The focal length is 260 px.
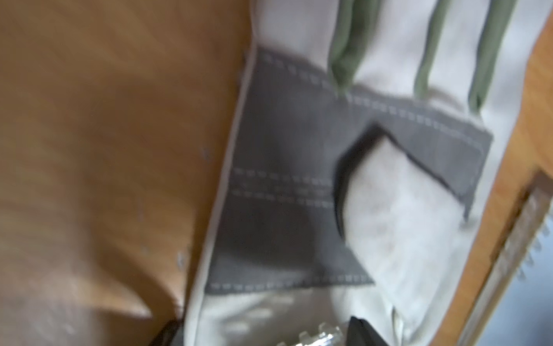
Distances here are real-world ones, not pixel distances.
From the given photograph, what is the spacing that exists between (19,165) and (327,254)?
0.10 m

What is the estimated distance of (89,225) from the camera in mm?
71

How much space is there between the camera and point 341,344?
8.8cm

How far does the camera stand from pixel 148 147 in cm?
7.4

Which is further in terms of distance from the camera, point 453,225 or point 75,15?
point 453,225

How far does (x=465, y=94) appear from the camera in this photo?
0.11 metres

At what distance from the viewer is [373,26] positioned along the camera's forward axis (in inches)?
3.39

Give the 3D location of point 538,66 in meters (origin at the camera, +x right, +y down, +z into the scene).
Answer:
(0.132, -0.050, 0.144)

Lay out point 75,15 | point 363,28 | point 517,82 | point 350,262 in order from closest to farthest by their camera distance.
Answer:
point 75,15
point 363,28
point 350,262
point 517,82

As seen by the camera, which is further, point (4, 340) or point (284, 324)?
point (284, 324)

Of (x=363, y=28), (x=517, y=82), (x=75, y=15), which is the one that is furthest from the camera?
(x=517, y=82)

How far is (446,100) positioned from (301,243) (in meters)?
0.08

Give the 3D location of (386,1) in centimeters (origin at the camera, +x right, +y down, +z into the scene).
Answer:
(3.4, -5.0, 8.6)

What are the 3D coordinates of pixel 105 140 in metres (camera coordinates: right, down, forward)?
(-0.047, -0.008, 0.069)

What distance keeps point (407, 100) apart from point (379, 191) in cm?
3.3

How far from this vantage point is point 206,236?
3.35 inches

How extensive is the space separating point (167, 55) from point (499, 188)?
0.593 ft

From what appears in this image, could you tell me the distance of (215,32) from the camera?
0.247 ft

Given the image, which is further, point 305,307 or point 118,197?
point 305,307

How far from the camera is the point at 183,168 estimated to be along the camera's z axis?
8.0 cm

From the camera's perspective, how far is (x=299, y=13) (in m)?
0.08

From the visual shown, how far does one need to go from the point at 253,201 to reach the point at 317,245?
0.107 feet

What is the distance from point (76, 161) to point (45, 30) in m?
0.03
